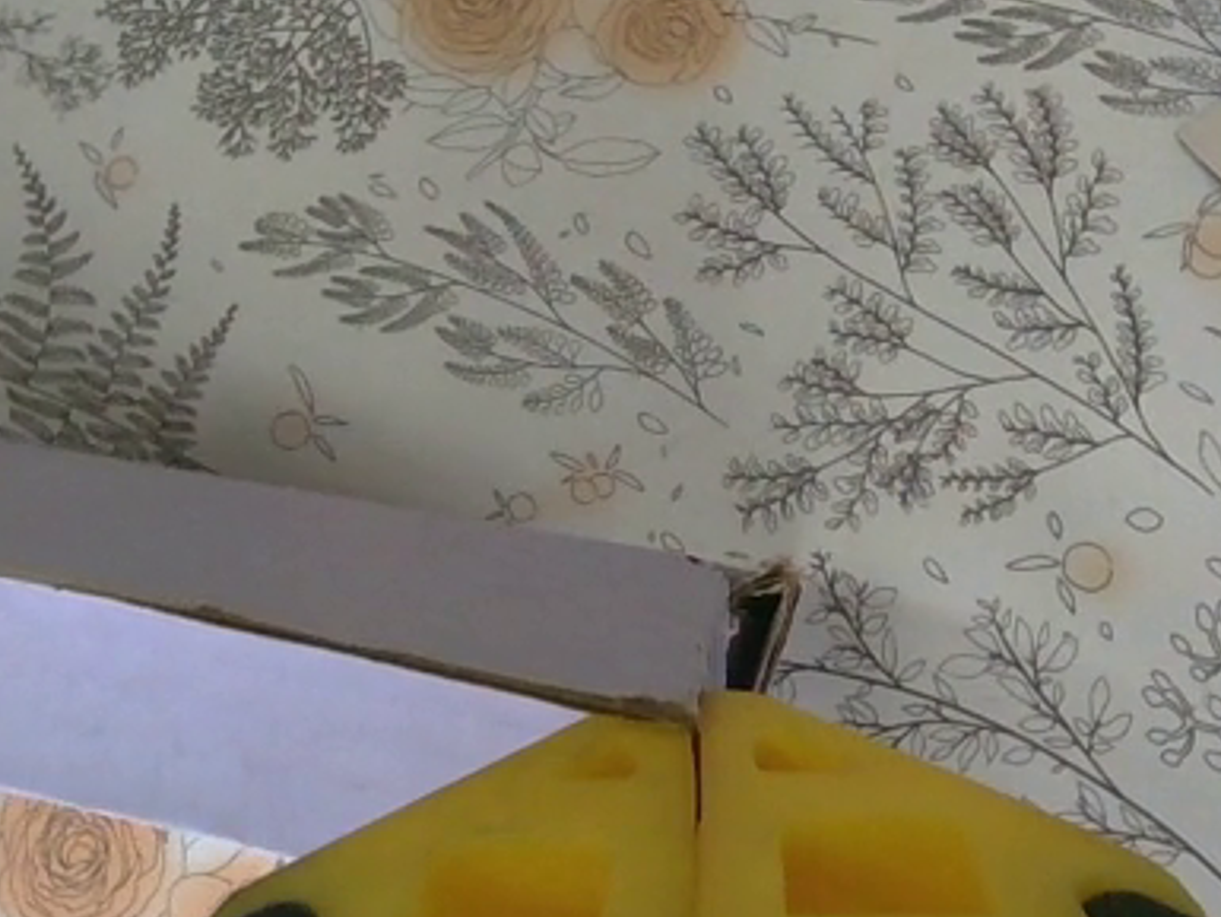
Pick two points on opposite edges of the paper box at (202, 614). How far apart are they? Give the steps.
Real size ≈ 3.2 cm
Opposite edges: (166, 824), (226, 481)
Apparent size = √((226 - 166)² + (824 - 481)²) = 348 px
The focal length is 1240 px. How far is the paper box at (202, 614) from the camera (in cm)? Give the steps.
Depth = focal length × real size / apparent size = 1240 × 3.2 / 348 = 11.4 cm
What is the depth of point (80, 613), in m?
0.107
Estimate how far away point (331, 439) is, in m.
0.255
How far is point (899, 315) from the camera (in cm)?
24.6
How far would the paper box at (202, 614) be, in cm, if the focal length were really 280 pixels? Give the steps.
Depth = focal length × real size / apparent size = 280 × 3.2 / 348 = 2.6 cm
